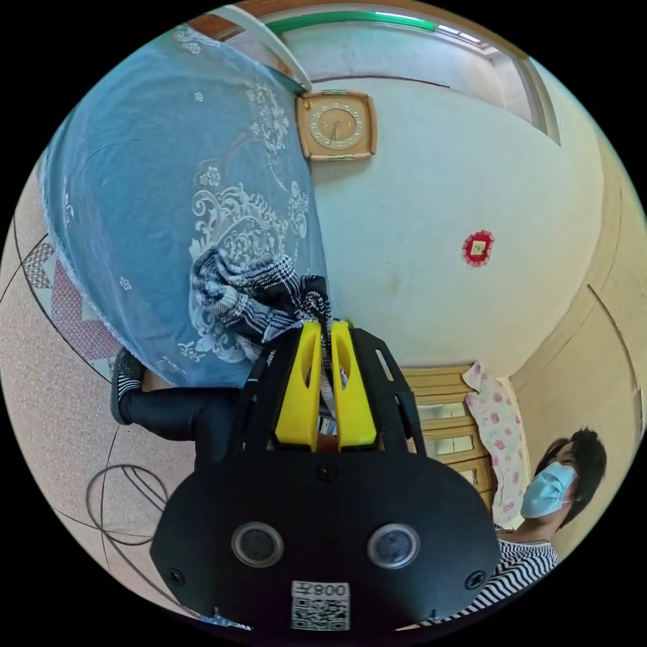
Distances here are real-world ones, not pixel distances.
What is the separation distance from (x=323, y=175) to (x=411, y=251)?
729 mm

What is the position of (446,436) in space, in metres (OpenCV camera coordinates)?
(1.212, 1.086, 1.513)

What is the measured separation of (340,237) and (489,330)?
1.726 metres

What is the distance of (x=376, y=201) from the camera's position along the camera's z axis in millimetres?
938

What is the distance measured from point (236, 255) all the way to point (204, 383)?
1.002 feet

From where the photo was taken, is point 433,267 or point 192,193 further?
point 433,267

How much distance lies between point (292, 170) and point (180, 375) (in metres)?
0.815

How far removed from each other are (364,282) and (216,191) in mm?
1203

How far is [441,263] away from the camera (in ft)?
3.774

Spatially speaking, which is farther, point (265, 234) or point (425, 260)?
point (425, 260)

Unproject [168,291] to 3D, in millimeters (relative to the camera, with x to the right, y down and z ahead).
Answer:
(-224, -53, 208)

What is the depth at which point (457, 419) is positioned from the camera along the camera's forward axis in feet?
5.244

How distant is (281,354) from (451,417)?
2.241m

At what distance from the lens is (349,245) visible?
1167 mm

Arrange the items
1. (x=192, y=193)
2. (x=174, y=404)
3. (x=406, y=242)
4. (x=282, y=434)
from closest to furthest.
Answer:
(x=282, y=434), (x=192, y=193), (x=174, y=404), (x=406, y=242)

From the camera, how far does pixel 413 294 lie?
4.530 ft

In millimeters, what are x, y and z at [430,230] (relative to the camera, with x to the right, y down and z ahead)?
(658, -630, 1007)

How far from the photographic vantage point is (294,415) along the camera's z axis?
6.9 cm

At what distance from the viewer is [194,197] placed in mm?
208

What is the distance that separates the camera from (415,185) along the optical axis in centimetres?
82.8

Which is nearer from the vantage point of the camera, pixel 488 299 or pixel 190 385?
pixel 190 385

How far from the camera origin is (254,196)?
39.2cm

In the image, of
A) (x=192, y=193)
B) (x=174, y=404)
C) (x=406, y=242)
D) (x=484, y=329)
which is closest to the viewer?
(x=192, y=193)
